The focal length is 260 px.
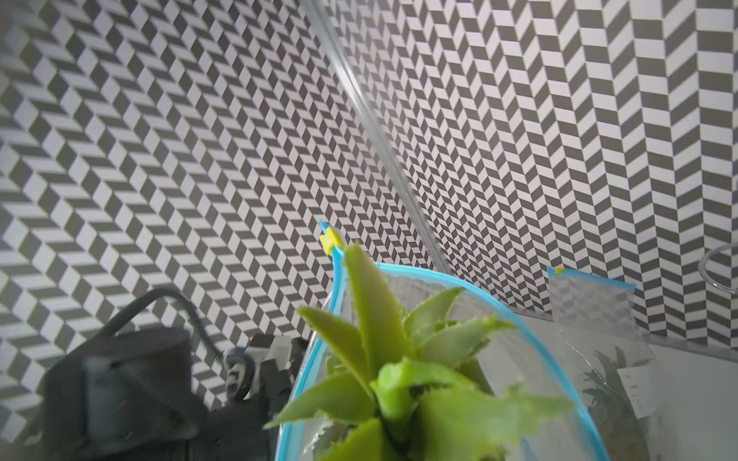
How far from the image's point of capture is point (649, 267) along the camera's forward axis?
43.5 centimetres

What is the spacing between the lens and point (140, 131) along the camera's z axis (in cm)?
42.6

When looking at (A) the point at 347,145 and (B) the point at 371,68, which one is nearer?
(B) the point at 371,68

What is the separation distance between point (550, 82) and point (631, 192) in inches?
7.83

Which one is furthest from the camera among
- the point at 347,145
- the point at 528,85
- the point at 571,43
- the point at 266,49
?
the point at 347,145

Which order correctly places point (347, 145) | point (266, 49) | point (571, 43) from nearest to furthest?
1. point (571, 43)
2. point (266, 49)
3. point (347, 145)

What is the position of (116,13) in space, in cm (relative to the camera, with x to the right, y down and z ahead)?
(-41.7, -32.8, 40.5)

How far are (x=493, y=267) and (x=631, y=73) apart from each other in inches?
18.06

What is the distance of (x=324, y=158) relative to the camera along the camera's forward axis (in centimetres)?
61.9

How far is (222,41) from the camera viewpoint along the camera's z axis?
1.603ft

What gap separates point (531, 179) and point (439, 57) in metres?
0.26

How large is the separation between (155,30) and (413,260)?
0.72 meters

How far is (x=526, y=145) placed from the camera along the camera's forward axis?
1.475 ft

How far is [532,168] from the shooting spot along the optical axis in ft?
1.52

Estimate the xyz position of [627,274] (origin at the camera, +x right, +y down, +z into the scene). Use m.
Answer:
(0.439, 0.060, 0.464)

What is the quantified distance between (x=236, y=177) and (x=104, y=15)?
273 mm

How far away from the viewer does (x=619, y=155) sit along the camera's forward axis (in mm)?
372

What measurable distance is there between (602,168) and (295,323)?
2.072 feet

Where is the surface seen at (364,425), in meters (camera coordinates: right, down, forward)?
(-0.004, 0.041, 0.061)

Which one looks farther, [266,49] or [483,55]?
[266,49]

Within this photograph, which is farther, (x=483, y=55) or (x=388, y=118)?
(x=388, y=118)

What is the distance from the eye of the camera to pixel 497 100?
434 mm

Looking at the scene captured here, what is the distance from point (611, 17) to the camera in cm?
29.8
